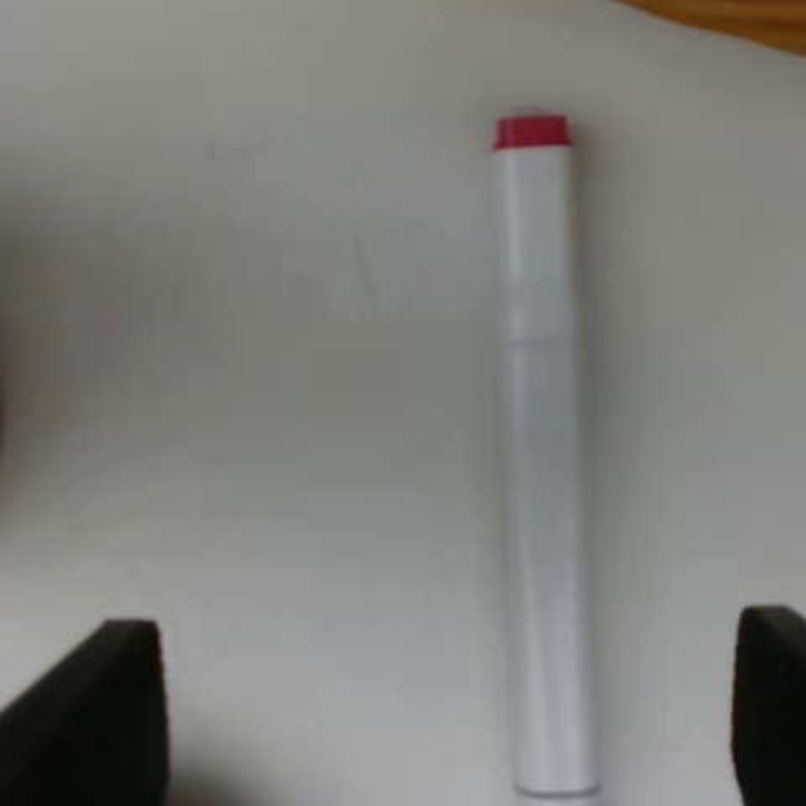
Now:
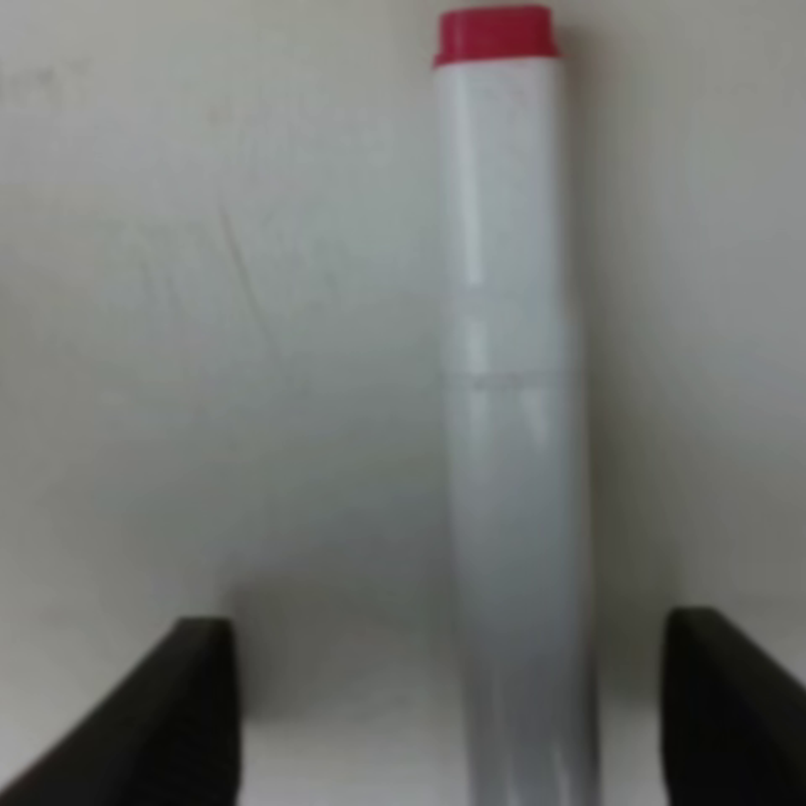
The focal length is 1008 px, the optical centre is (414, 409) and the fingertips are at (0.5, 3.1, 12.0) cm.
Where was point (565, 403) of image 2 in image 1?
[573, 358]
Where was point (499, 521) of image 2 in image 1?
[531, 434]
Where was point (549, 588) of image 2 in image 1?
[562, 480]
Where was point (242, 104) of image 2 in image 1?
[362, 169]
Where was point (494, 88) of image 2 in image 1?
[531, 164]
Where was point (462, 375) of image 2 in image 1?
[508, 339]
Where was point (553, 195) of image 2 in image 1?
[566, 227]
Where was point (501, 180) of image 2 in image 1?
[533, 218]
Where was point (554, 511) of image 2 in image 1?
[567, 429]
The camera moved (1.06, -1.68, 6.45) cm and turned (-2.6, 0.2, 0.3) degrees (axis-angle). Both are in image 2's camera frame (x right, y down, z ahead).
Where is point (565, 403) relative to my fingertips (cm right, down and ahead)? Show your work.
Same point in image 1: (573, 358)
Lens distortion: small
With the camera's turn undone = (573, 358) rotated by (2.6, -0.2, -0.3) degrees = (570, 311)
Parallax in y = 311 - 403 = -92 px
Pixels from centre = 311 - 409 = -98 px
Depth = (focal length × move down - pixels from centre × move ahead) / parallax = (1008 × (-1.68) - (-98) × 6.45) / (-92) = (-1693.44 - (-632.1)) / (-92) = -1061.34 / (-92) = 11.5 cm
Right of the camera = (x - centre x) × depth / focal length = (565 - 414) × 11.5 / 1008 = 1.7 cm
Down from the camera = (y - centre y) × depth / focal length = (403 - 409) × 11.5 / 1008 = -0.1 cm
Offset = (right, down, depth) - fingertips = (1.7, -0.1, 11.5) - (0.5, 3.1, 12.0) = (1.2, -3.2, -0.5) cm
Would closing now pinch that exact spot? no
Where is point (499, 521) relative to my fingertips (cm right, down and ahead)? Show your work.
Same point in image 1: (531, 434)
Lens distortion: small
With the camera's turn undone = (531, 434) rotated by (2.6, -0.2, -0.3) degrees = (527, 388)
Parallax in y = 388 - 521 = -133 px
Pixels from centre = 388 - 409 = -21 px
Depth = (focal length × move down - pixels from centre × move ahead) / parallax = (1008 × (-1.68) - (-21) × 6.45) / (-133) = (-1693.44 - (-135.45)) / (-133) = -1557.99 / (-133) = 11.7 cm
Right of the camera = (x - centre x) × depth / focal length = (499 - 414) × 11.7 / 1008 = 1.0 cm
Down from the camera = (y - centre y) × depth / focal length = (521 - 409) × 11.7 / 1008 = 1.3 cm
Offset = (right, down, depth) - fingertips = (1.0, 1.3, 11.7) - (0.5, 3.1, 12.0) = (0.5, -1.8, -0.3) cm
Would closing now pinch that exact spot? maybe
